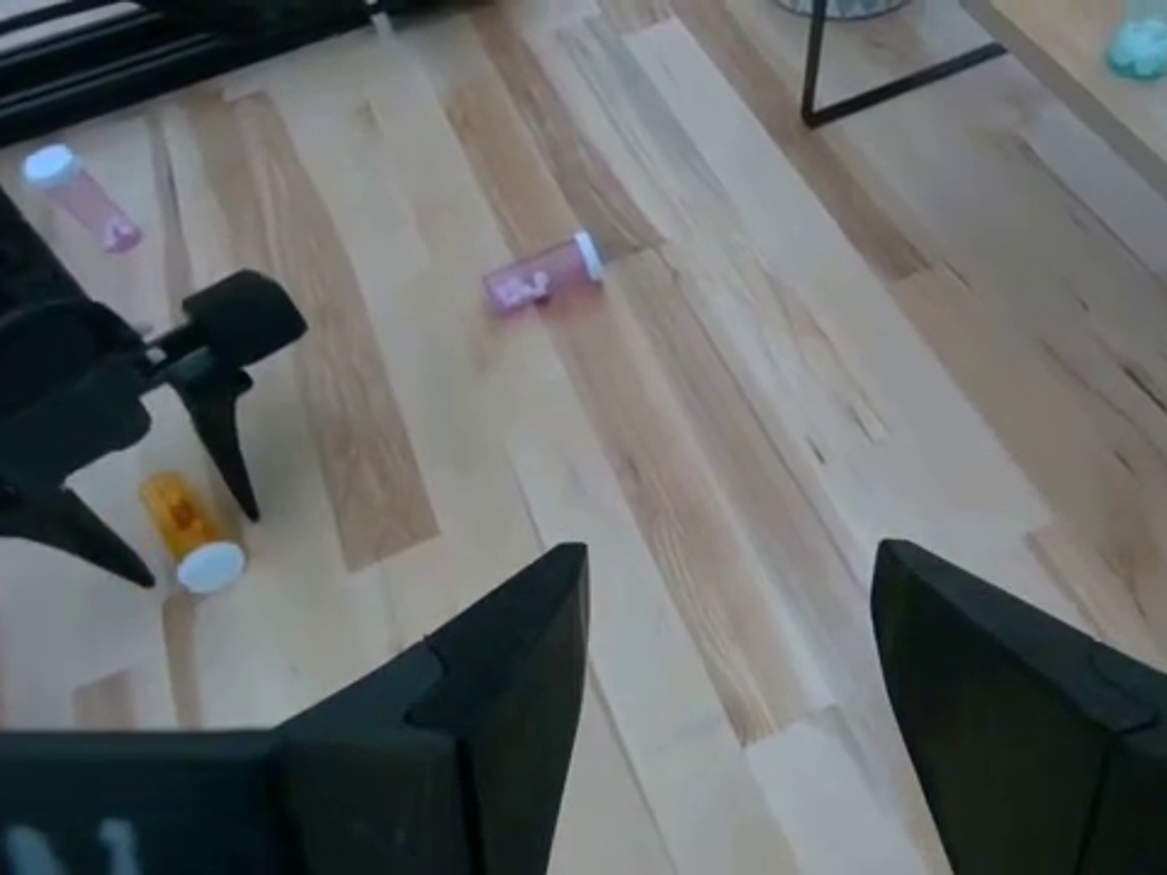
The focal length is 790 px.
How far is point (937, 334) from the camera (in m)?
0.410
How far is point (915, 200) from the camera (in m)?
0.453
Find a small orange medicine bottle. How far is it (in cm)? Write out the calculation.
Pixel: (207, 555)
Edges: (144, 482), (226, 584)
Apparent size = √((226 − 144)² + (584 − 482)²) = 131 px
True size ≈ 6.5 cm
Depth = focal length × true size / apparent size = 790 × 6.5 / 131 = 39.2 cm
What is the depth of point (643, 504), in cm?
37.9
